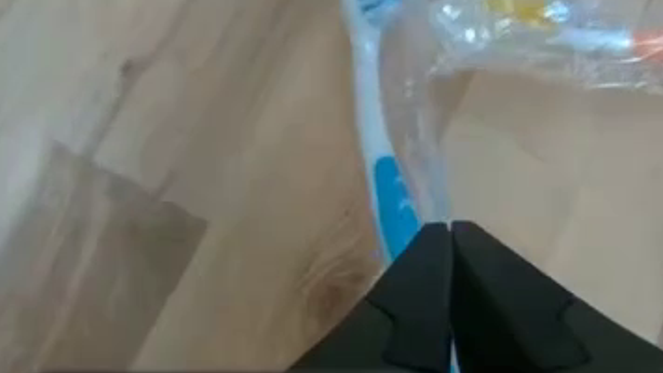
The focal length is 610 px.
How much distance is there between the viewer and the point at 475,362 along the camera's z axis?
0.085 meters

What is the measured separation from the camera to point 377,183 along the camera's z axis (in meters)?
0.157

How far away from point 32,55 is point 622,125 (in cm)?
16.4

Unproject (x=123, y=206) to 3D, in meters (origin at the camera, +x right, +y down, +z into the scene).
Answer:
(-0.048, 0.004, 0.148)

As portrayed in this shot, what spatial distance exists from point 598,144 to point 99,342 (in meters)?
0.145

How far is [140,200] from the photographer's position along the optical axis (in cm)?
14.9

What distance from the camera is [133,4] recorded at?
152 millimetres

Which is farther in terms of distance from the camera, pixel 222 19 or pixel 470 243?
pixel 222 19

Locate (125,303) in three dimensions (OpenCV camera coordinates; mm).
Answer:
(-46, 26, 146)

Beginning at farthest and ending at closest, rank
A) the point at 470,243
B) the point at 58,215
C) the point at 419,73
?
the point at 419,73, the point at 58,215, the point at 470,243

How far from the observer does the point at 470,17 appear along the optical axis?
171 millimetres

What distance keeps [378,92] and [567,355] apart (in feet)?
0.367

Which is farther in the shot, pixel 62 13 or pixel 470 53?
pixel 470 53

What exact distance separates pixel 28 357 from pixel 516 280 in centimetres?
11.2

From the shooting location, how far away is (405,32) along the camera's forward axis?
16.6 cm

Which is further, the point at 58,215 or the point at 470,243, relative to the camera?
the point at 58,215

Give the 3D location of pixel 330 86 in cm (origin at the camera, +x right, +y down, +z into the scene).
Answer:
(0.0, -2.7, 16.1)

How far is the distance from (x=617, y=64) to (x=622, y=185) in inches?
1.53

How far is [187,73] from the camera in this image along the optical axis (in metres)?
0.154

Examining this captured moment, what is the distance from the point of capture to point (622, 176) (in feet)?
0.579

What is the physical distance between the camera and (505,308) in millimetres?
72

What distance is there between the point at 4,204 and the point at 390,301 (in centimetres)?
10.6

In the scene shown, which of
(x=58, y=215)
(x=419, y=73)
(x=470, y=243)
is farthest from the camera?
(x=419, y=73)
